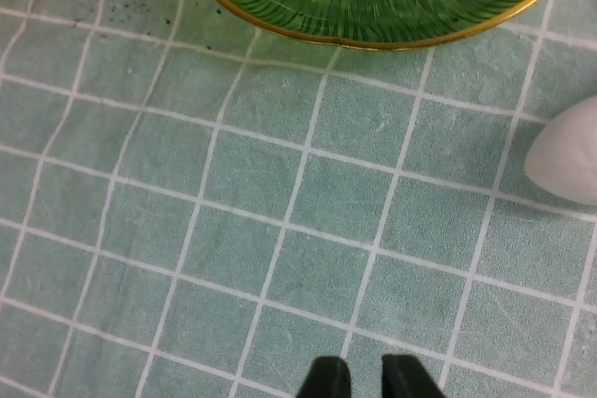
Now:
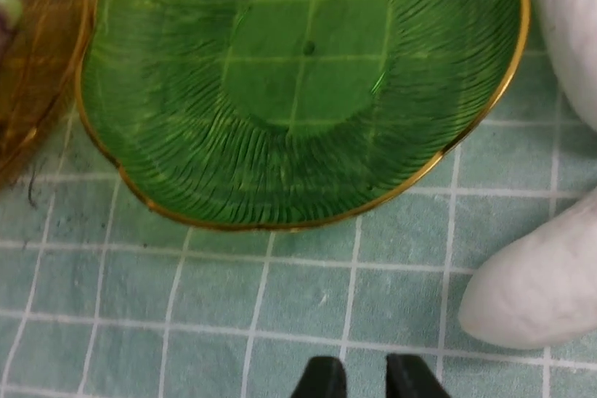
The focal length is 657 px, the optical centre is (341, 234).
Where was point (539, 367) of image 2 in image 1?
[591, 224]
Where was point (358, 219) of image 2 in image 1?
[433, 47]
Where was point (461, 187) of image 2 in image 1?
[551, 30]
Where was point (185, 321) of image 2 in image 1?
[237, 125]
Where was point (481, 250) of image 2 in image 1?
[556, 100]
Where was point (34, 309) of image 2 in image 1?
[81, 89]
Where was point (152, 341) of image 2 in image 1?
[198, 138]
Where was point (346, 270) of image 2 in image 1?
[410, 98]
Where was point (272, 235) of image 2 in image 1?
[338, 50]
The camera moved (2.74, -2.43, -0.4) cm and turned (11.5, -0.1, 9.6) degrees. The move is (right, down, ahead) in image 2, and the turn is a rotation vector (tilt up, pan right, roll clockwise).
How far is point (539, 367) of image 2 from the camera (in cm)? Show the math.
Same point in image 1: (591, 224)
Lens distortion: small
Corrected for the turn = (591, 224) rotated by (-11.5, 0.1, -9.6) degrees = (601, 314)
Shift in x = 601 - 539 = 62 px
Pixels from centre = 601 - 341 = 260 px
Depth = (focal length · move right - pixels from centre · move ahead) / shift = (657 · 2.74 - 260 · (-0.4)) / 62 = (1800.18 - (-104)) / 62 = 1904.18 / 62 = 30.7 cm
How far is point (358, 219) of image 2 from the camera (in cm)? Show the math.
Same point in image 1: (433, 47)
Lens distortion: small
Corrected for the turn = (433, 47) rotated by (-11.5, 0.1, -9.6) degrees = (410, 171)
Shift in x = 410 - 358 = 52 px
Pixels from centre = 410 - 341 = 69 px
Depth = (focal length · move right - pixels from centre · move ahead) / shift = (657 · 2.74 - 69 · (-0.4)) / 52 = (1800.18 - (-27.6)) / 52 = 1827.78 / 52 = 35.1 cm
